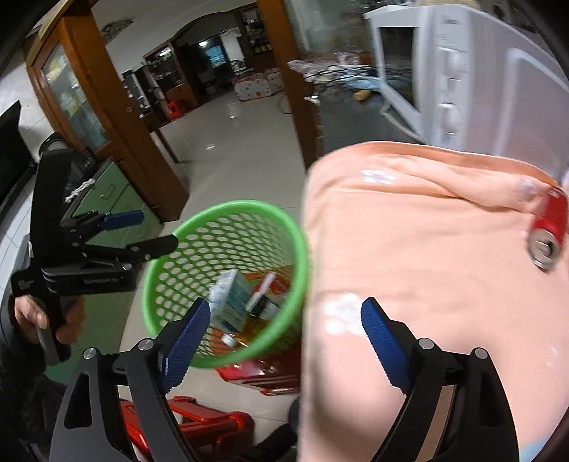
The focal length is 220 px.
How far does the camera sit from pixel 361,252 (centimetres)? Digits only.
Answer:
20.7
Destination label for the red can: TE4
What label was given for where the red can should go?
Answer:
The red can should go to TE4.
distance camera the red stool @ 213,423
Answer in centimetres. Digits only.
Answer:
53.5
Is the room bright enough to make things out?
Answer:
Yes, it's well lit.
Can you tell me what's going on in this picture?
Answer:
A gripper reaches over a table with a peach patterned cloth and a red can on it, beside a green basket holding a few items, with a person's hand and a room in the background.
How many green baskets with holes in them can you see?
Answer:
There is one green basket.
